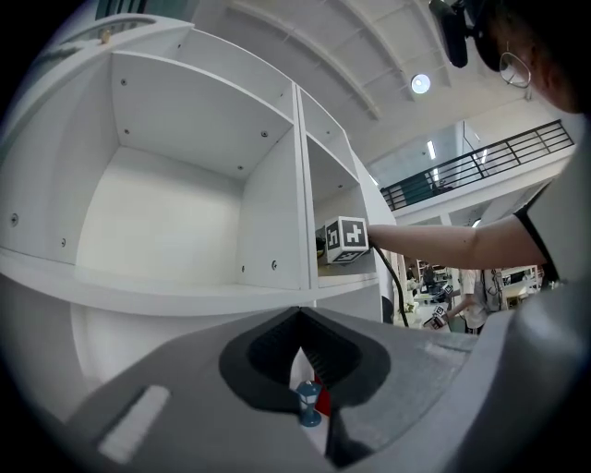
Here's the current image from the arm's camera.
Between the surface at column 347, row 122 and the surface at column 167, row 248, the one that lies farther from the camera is the surface at column 347, row 122.
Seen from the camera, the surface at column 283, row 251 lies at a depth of 0.19 meters.
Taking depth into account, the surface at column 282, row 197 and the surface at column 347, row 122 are 4.54 meters apart.
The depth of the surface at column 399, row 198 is 3.48 meters.
